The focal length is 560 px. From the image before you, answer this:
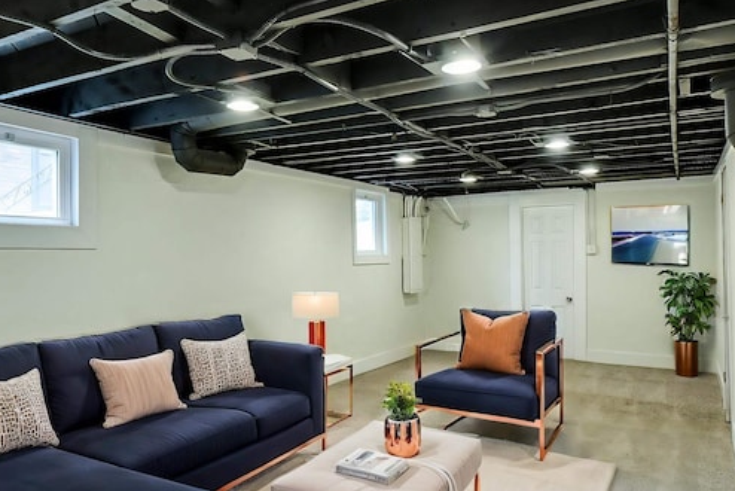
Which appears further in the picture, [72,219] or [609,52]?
[72,219]

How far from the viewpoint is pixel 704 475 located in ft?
11.3

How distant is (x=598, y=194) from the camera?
272 inches

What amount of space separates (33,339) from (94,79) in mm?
1520

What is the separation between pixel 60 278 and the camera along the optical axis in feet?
10.7

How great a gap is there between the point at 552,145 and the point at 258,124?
222 centimetres

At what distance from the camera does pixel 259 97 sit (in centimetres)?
305

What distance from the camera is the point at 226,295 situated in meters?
4.50

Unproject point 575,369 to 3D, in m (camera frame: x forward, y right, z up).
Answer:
(6.46, 2.36, -1.42)

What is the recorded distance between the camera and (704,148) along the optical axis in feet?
15.3

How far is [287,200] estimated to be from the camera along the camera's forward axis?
5.27 metres

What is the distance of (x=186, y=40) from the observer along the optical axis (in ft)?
7.54

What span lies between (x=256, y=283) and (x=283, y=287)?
0.38m

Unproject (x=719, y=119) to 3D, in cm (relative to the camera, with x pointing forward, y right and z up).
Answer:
(365, 221, 79)

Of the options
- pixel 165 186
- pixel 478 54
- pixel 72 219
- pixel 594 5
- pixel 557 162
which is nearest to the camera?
pixel 594 5

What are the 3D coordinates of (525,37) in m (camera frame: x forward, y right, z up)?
(2.43, 0.67, 0.88)

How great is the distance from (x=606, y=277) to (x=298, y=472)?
18.0 feet

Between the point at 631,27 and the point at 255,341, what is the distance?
2954 millimetres

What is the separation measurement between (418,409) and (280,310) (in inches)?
64.8

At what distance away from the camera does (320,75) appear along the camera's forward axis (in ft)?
8.88

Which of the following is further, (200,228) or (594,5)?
(200,228)

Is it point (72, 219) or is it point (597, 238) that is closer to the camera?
point (72, 219)

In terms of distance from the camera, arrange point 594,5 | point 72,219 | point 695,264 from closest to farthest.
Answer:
point 594,5, point 72,219, point 695,264
